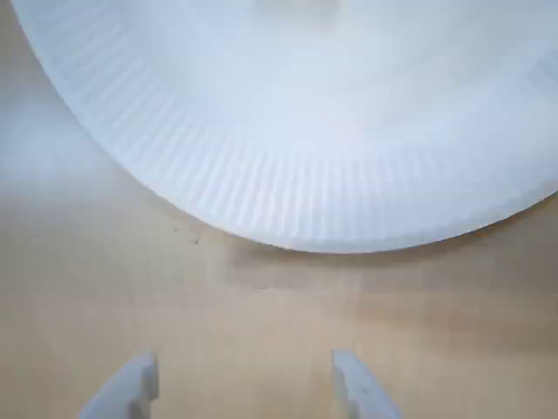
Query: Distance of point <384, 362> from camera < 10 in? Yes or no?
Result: Yes.
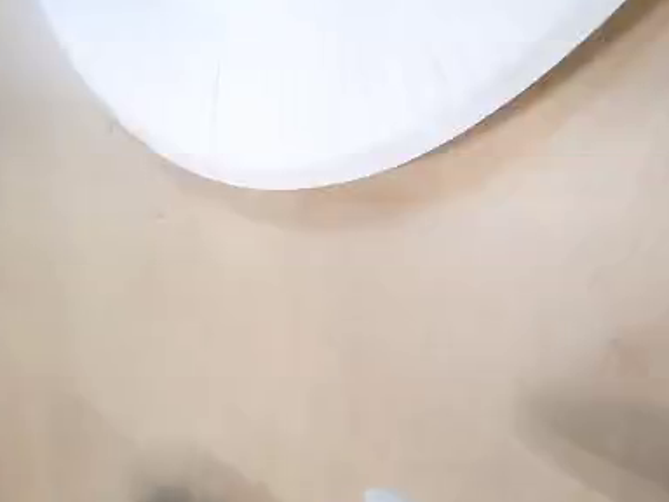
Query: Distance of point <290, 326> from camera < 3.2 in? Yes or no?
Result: No.
